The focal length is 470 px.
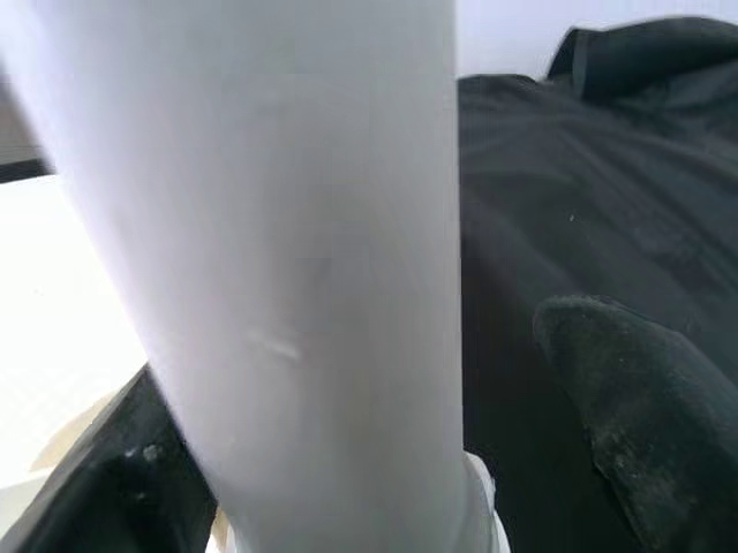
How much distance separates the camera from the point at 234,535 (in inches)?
2.75

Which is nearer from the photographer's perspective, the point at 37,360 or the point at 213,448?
the point at 213,448

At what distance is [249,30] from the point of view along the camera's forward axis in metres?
0.050

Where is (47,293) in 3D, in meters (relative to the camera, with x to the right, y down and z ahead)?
(-0.219, 0.013, 0.317)

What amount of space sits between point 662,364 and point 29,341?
0.335 m

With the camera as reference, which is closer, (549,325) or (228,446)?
(228,446)

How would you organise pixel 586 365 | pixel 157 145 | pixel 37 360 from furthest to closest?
1. pixel 37 360
2. pixel 586 365
3. pixel 157 145

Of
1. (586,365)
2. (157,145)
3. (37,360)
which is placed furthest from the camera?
(37,360)

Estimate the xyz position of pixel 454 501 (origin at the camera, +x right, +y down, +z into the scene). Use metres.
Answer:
(0.014, 0.036, 0.074)

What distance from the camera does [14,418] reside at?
23.6 centimetres

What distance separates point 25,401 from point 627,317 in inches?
11.33

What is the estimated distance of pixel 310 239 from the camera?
0.059 m

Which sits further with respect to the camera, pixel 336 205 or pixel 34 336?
pixel 34 336

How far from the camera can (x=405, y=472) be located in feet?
0.208

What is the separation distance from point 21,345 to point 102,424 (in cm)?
28.4

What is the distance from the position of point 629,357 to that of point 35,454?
246 millimetres

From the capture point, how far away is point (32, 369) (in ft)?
0.887

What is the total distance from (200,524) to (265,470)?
1.5 cm

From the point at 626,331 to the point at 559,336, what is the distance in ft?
0.058

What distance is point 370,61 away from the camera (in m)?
0.057

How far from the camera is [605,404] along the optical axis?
0.243 ft

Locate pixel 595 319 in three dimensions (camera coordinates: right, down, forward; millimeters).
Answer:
(39, 8, 81)

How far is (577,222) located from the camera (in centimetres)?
25.7
